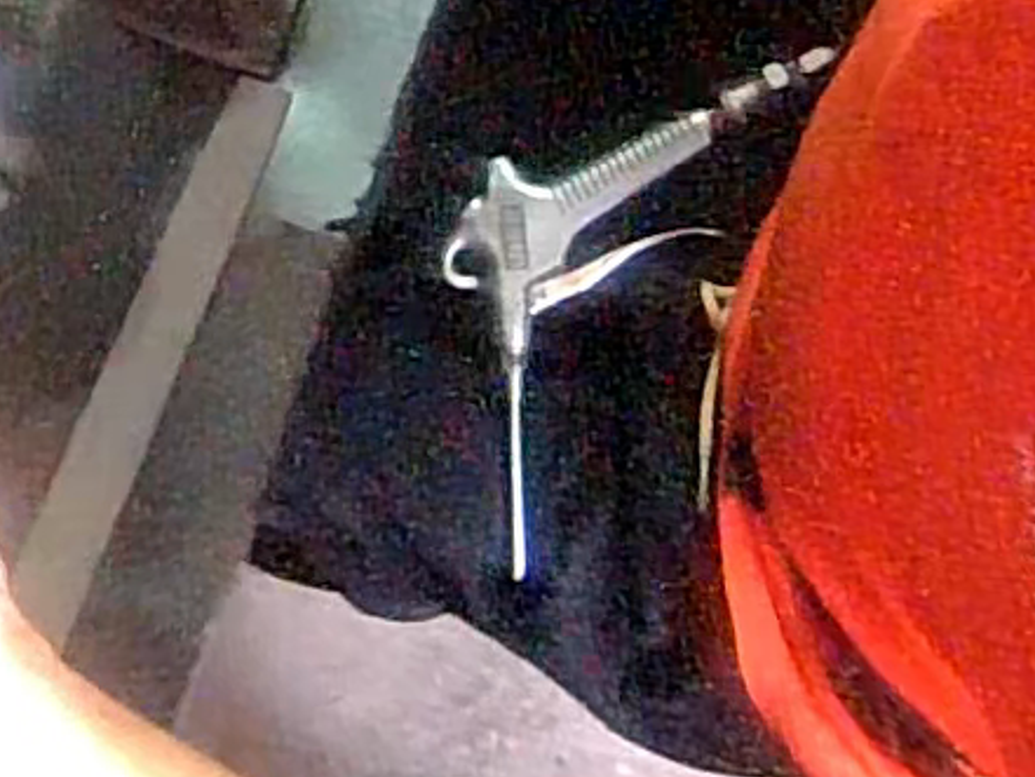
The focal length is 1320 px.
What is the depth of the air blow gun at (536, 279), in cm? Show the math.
Opposite edges: (835, 48), (515, 582)
True size ≈ 26.1 cm
Size in the image = √((835 - 515)² + (582 - 48)²) = 623 px
Depth = focal length · true size / size in the image = 1320 · 26.1 / 623 = 55.3 cm
